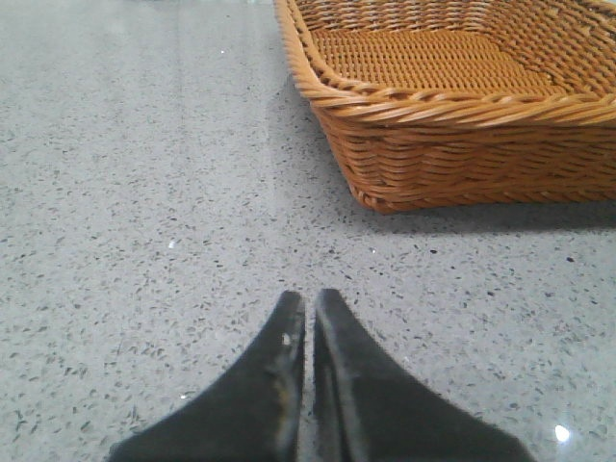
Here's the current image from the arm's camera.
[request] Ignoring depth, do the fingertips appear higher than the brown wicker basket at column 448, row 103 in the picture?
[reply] No.
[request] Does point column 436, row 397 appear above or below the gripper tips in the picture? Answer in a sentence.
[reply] In the picture, point column 436, row 397 is below the gripper tips.
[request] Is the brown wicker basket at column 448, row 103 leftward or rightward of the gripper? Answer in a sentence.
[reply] The brown wicker basket at column 448, row 103 is positioned to the gripper's right.
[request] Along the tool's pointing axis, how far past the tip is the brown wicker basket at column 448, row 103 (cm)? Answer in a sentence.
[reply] For the fingertips to be even with the brown wicker basket at column 448, row 103, the arm must advance 7.5 cm.
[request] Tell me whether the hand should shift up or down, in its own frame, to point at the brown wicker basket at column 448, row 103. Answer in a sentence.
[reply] In the end effector's frame, pointing straight at the brown wicker basket at column 448, row 103 requires the gripper to move up.
